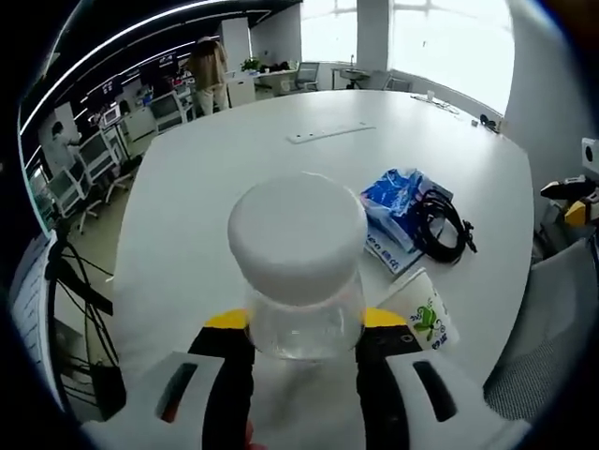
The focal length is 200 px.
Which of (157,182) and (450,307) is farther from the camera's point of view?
(157,182)

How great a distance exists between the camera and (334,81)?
258.7 centimetres

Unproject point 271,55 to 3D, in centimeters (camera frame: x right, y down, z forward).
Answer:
(-97.8, -483.6, 413.7)

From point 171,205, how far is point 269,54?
6.33 meters

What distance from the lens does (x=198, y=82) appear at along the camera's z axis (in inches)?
66.28

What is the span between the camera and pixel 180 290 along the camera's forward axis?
203 mm

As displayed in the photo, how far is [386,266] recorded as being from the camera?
20.8 centimetres

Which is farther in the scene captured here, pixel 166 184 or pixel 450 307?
pixel 166 184

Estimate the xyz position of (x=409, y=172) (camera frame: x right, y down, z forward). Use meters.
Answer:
(0.174, -0.085, 0.291)

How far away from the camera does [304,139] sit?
466 mm

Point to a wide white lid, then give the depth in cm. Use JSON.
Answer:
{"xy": [299, 236], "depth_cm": 4.6}

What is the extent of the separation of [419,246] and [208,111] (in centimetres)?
270.5

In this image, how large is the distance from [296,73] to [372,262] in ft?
11.34

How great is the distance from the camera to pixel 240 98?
2.43 meters

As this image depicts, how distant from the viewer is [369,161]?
1.274 ft

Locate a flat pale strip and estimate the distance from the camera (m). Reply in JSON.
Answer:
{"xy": [329, 133], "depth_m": 0.488}

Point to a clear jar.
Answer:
(301, 281)

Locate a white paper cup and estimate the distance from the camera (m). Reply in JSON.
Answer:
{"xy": [419, 309], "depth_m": 0.129}

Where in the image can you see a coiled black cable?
(442, 223)

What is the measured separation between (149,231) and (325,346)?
1.166ft

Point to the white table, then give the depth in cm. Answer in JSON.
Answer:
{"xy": [234, 178], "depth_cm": 35.9}

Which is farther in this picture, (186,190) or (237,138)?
(237,138)

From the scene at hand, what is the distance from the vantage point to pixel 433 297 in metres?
0.14
